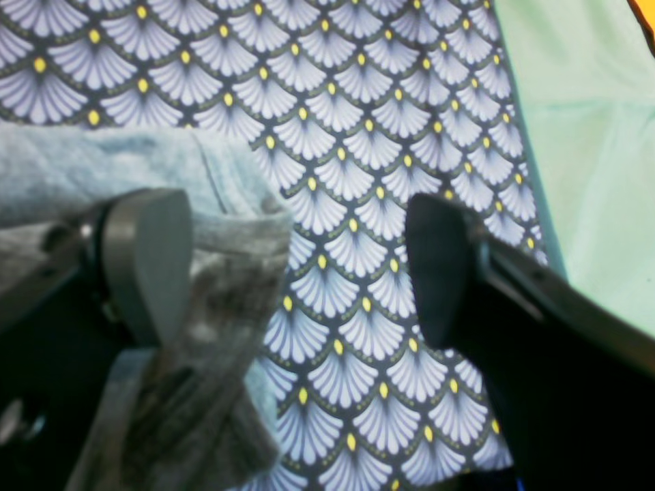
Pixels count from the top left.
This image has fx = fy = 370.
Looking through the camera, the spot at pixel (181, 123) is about 16.4 centimetres away.
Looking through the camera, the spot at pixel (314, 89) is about 19.9 centimetres away.
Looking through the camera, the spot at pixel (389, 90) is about 21.9 centimetres away.
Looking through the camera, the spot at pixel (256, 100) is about 18.3 centimetres away.
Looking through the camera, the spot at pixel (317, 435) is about 15.3 centimetres away.
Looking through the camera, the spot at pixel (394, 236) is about 19.5 centimetres away.
